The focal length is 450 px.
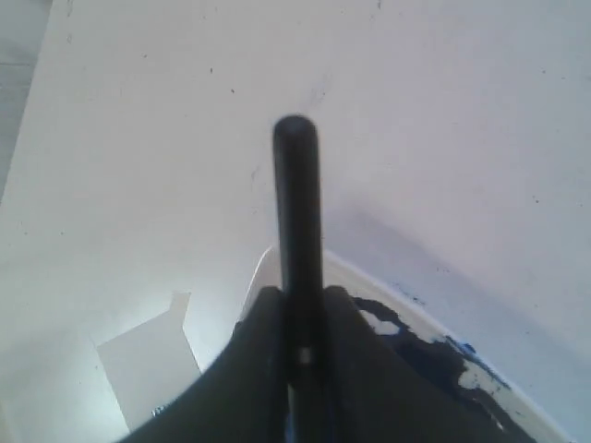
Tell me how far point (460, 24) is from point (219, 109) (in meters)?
0.15

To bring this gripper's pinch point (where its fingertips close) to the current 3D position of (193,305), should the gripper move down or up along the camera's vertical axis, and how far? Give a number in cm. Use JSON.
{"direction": "down", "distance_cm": 4.7}

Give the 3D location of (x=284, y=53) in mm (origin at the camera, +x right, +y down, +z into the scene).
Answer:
(-5, -76, 233)

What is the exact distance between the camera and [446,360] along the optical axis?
7.94 inches

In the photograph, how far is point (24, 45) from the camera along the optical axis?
563mm

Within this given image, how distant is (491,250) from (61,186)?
1.462 feet

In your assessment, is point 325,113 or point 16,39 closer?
point 325,113

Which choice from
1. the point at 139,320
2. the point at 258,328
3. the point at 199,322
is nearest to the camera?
the point at 258,328

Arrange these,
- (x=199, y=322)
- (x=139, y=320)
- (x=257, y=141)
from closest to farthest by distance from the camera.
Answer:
1. (x=257, y=141)
2. (x=199, y=322)
3. (x=139, y=320)

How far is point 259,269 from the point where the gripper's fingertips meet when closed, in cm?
14.3

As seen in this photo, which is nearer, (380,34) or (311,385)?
(311,385)

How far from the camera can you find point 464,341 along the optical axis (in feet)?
0.62

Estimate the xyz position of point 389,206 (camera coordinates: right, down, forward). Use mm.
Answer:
(44, 2, 211)

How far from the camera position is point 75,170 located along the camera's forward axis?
45.0cm

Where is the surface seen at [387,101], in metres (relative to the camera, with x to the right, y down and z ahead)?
(0.041, -0.044, 0.200)

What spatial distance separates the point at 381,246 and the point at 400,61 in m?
0.09

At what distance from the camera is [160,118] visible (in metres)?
0.33

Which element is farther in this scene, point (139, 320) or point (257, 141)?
point (139, 320)

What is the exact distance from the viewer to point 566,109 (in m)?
0.15

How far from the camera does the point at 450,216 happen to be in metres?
0.19

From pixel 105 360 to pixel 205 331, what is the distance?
0.23 metres

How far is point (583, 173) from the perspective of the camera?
156mm

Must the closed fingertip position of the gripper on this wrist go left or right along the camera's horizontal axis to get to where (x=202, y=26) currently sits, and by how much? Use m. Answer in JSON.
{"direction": "left", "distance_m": 0.056}

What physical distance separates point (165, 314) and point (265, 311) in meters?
0.31

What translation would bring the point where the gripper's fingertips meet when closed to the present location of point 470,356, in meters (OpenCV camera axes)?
(0.070, 0.030, 0.067)

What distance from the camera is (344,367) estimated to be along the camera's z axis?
0.08 meters
